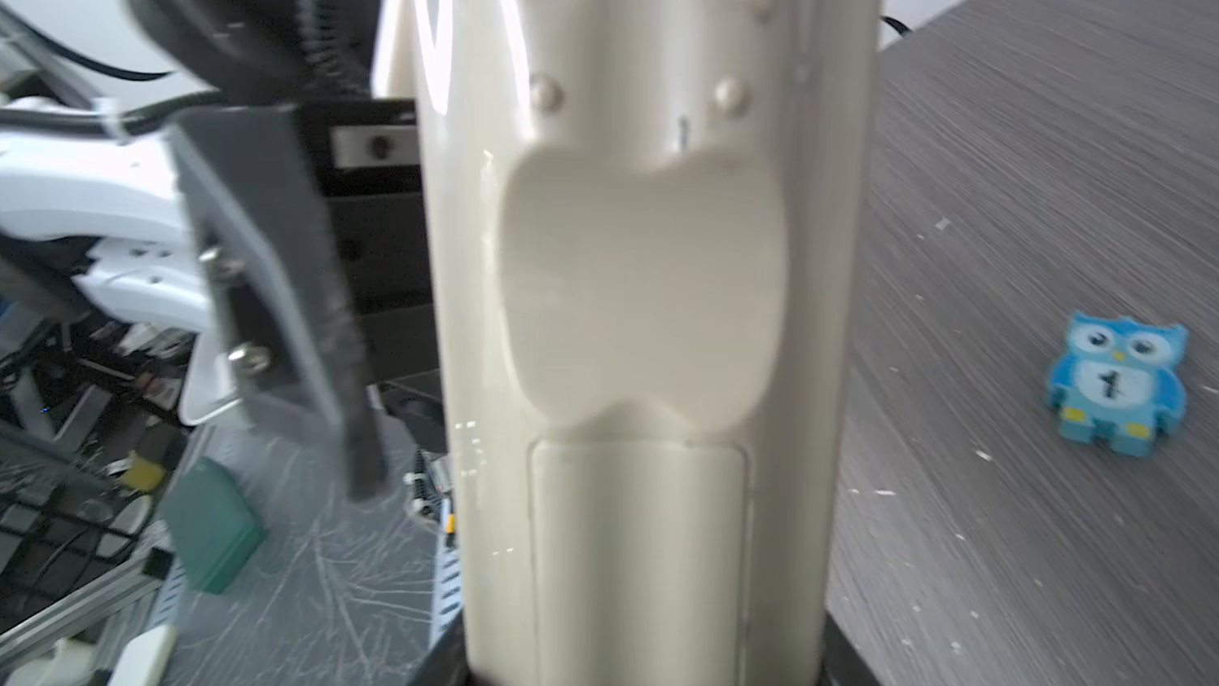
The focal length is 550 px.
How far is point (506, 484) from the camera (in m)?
0.060
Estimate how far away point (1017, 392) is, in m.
0.324
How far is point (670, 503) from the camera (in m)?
0.058
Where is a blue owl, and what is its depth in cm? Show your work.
Pixel: (1112, 393)
Endpoints: (1109, 443), (1128, 318)
Apparent span = √((1128 - 1109)² + (443 - 318)²) = 126 px
True span ≈ 6.8 cm
Distance from the camera = focal length · true span / apparent span = 550 · 6.8 / 126 = 29.7 cm
